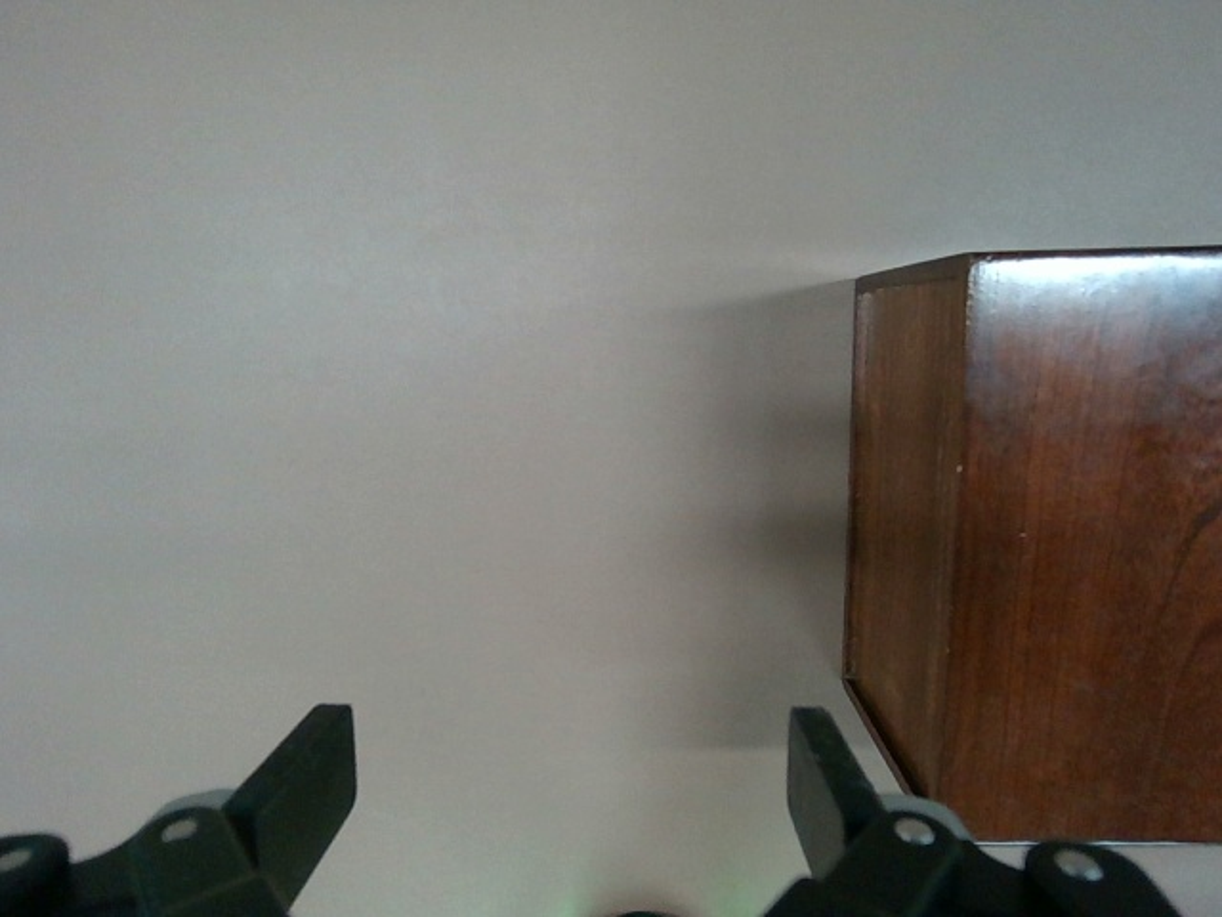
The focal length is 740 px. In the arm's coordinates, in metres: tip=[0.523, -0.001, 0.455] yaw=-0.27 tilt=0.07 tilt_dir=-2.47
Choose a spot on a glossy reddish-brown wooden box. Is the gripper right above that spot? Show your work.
Glossy reddish-brown wooden box: pixel (1033, 639)
Spot straight below the gripper: (627, 462)
Gap right in the image ≈ 0.231 m
Gap up in the image ≈ -0.074 m
Image right, in the arm's axes = (cos(yaw), sin(yaw)) = (cos(-0.27), sin(-0.27)) = (0.964, -0.267)
Image up, in the arm's axes = (-sin(yaw), cos(yaw)) = (0.267, 0.964)
Move = gap right × image right + gap up × image up = 0.231 × (0.964, -0.267) + (-0.074) × (0.267, 0.964) = (0.203, -0.133) m
Goal = tip + move = (0.523, -0.001) + (0.203, -0.133) = (0.726, -0.134) m
Distance to move = √(0.203² + (-0.133)²) = 0.243 m
Lined up (within 0.02 m)? 0.243 ≥ 0.02, so no
